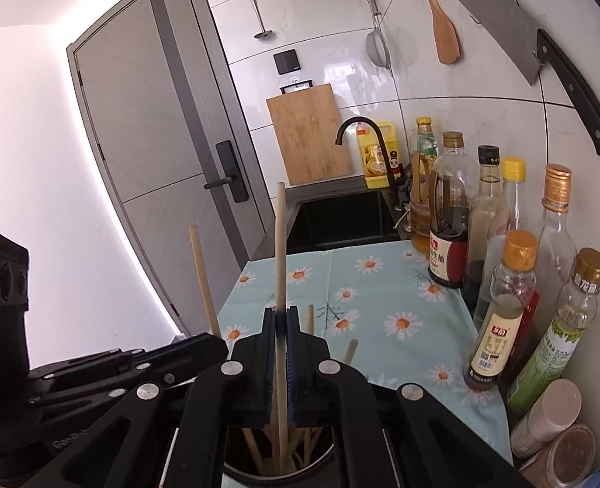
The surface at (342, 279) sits 538 millimetres from the camera.
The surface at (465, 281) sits 376 millimetres from the camera.
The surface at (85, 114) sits 1012 millimetres from the camera.
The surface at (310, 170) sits 1031 millimetres from the camera.
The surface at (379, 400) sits 71 millimetres from the camera.
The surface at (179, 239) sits 1342 millimetres from the camera.
